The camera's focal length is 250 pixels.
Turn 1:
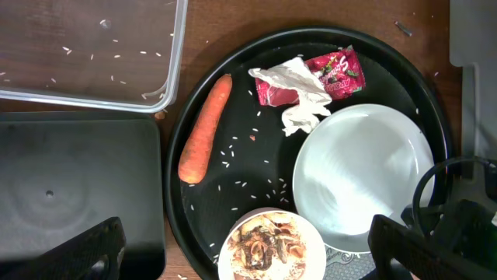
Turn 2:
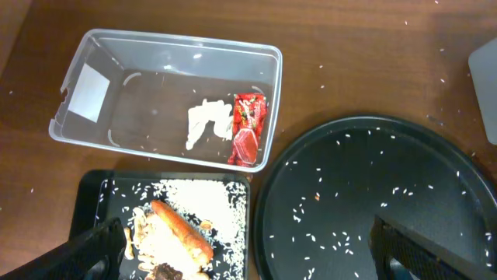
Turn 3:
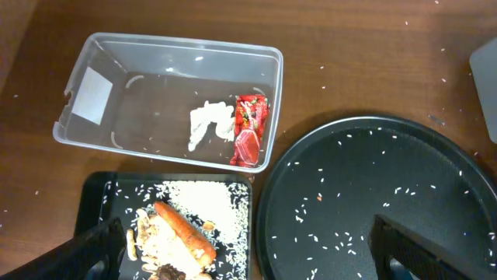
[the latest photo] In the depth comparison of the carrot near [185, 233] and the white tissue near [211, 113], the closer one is the carrot.
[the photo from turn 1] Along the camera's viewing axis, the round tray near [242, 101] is 30.3cm out.
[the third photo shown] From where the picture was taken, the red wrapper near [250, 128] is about 42.2cm away.
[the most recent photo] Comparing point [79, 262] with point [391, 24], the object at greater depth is point [391, 24].
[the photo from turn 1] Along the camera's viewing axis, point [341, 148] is 32.2cm out.
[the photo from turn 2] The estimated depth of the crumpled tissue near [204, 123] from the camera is 44.6cm.
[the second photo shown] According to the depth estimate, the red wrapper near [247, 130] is 41.6cm from the camera.
